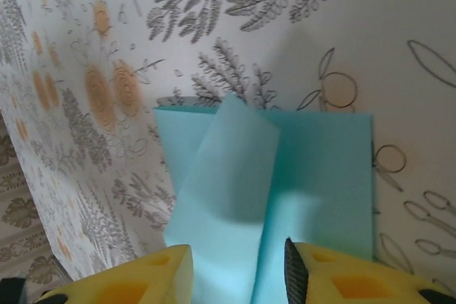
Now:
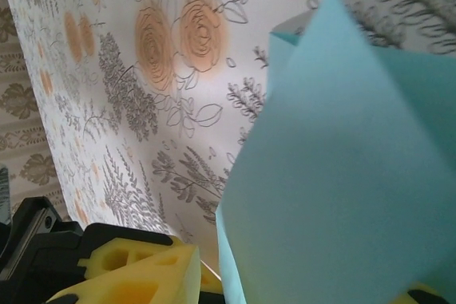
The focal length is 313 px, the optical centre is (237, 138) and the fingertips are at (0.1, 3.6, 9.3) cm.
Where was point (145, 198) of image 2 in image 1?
[111, 220]
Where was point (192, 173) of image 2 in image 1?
[138, 192]
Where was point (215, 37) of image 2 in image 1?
[134, 92]
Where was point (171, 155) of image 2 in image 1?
[123, 181]
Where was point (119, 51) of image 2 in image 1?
[77, 102]
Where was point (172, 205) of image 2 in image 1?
[130, 222]
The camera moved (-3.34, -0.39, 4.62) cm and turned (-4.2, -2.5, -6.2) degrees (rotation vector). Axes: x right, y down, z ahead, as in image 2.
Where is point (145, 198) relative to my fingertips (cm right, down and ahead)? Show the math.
Match in image 1: (111, 220)
Lens distortion: small
Without the rotation = (111, 220) rotated by (4.2, 2.5, 6.2) degrees = (122, 182)
Shift in x = 122 − 145 = -23 px
Pixels from centre = 122 − 237 = -115 px
Depth = (focal length × move right − pixels from centre × move ahead) / shift = (313 × (-3.34) − (-115) × 4.62) / (-23) = (-1045.42 − (-531.3)) / (-23) = -514.12 / (-23) = 22.4 cm
Right of the camera = (x − centre x) × depth / focal length = (145 − 237) × 22.4 / 313 = -6.6 cm
Down from the camera = (y − centre y) × depth / focal length = (198 − 138) × 22.4 / 313 = 4.3 cm
From the fingertips = (right, down, depth) − fingertips = (-6.6, 4.3, 22.4) − (0.1, 3.6, 9.3) = (-6.7, 0.7, 13.1) cm
Between the fingers? no
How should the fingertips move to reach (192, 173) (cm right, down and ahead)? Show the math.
Match in image 1: (138, 192)
Lens distortion: small
Without the rotation = (138, 192) rotated by (4.2, 2.5, 6.2) degrees = (150, 158)
Shift in x = 150 − 192 = -42 px
Pixels from centre = 150 − 237 = -87 px
Depth = (focal length × move right − pixels from centre × move ahead) / shift = (313 × (-3.34) − (-87) × 4.62) / (-42) = (-1045.42 − (-401.94)) / (-42) = -643.48 / (-42) = 15.3 cm
Right of the camera = (x − centre x) × depth / focal length = (192 − 237) × 15.3 / 313 = -2.2 cm
Down from the camera = (y − centre y) × depth / focal length = (173 − 138) × 15.3 / 313 = 1.7 cm
From the fingertips = (right, down, depth) − fingertips = (-2.2, 1.7, 15.3) − (0.1, 3.6, 9.3) = (-2.3, -1.9, 6.0) cm
Between the fingers? no
